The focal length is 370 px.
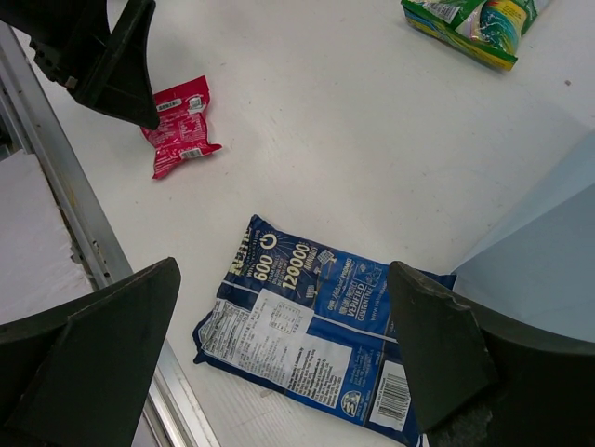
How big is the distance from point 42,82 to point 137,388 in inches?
19.80

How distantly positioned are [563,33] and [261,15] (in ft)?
1.121

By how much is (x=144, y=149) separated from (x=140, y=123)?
6.5cm

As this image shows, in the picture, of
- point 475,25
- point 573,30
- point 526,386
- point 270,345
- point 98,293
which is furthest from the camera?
point 573,30

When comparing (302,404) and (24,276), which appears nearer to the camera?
(302,404)

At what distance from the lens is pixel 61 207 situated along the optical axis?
1.331 feet

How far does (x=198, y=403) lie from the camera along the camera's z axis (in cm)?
32.4

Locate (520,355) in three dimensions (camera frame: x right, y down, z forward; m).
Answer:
(0.039, 0.022, 0.063)

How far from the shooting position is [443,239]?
340mm

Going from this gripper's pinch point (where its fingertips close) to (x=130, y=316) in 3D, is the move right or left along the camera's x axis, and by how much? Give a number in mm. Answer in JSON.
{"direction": "left", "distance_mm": 44}

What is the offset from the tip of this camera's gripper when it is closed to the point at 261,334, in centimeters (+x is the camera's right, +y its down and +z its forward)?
(-2.4, 7.2, 15.4)

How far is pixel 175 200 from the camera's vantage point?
38.7cm

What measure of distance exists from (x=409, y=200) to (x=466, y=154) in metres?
0.076

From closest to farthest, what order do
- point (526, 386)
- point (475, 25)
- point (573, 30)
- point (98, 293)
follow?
point (526, 386) → point (98, 293) → point (475, 25) → point (573, 30)

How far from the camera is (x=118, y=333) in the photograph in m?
0.101

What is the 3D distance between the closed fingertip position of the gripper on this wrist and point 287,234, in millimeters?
187

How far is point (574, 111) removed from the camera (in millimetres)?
362

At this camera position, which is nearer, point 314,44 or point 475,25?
point 475,25

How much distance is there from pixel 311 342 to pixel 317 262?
67mm

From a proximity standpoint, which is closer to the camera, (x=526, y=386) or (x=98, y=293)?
(x=526, y=386)

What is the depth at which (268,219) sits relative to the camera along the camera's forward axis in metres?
0.368

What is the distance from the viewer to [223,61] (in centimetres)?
43.4

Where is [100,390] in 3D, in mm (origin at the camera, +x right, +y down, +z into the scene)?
(-50, 41, 92)

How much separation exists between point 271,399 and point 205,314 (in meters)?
0.098

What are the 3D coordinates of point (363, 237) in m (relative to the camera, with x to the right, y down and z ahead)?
(0.063, 0.008, 0.351)

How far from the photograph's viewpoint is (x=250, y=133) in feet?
1.313

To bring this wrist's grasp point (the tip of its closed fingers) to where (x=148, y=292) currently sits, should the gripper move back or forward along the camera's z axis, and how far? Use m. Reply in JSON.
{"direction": "back", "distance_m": 0.028}
